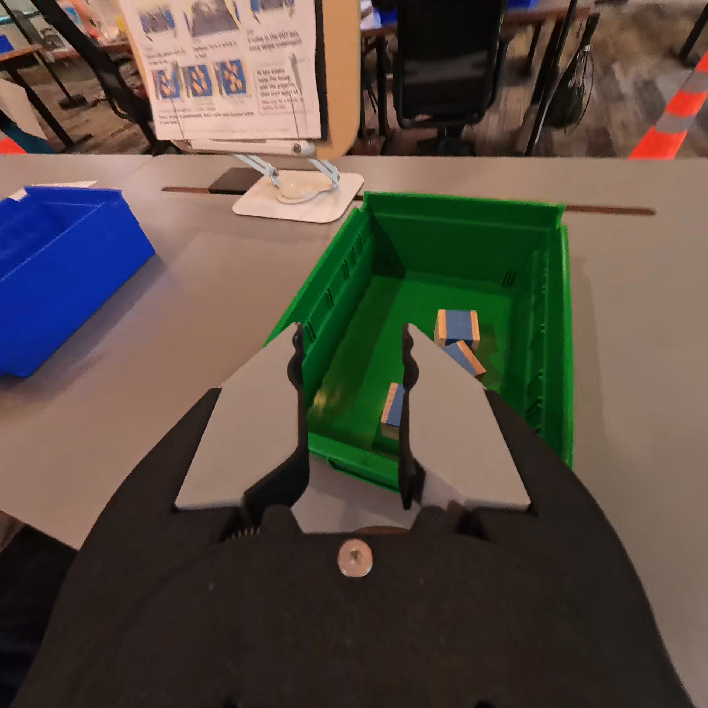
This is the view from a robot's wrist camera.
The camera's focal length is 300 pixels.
From the lens, the spot at pixel (x=656, y=540) is about 217 millimetres away.
From the viewpoint of this photo, the spot at pixel (x=35, y=222) is 505 millimetres away.
A straight line from the spot at pixel (x=672, y=171) to the spot at pixel (x=617, y=325) would be 373 millimetres long.
Of the two, the spot at pixel (x=672, y=171) and the spot at pixel (x=261, y=484), the farther is the spot at pixel (x=672, y=171).
Between the spot at pixel (x=419, y=568) and the spot at pixel (x=376, y=304), the one closer to the camera is the spot at pixel (x=419, y=568).
The depth of the spot at pixel (x=617, y=325) is 325 millimetres.
The spot at pixel (x=656, y=540) lies at a distance from the spot at pixel (x=35, y=222) of about 890 millimetres.
The estimated distance from the spot at pixel (x=376, y=304) to the spot at pixel (x=419, y=568) is 350 millimetres.
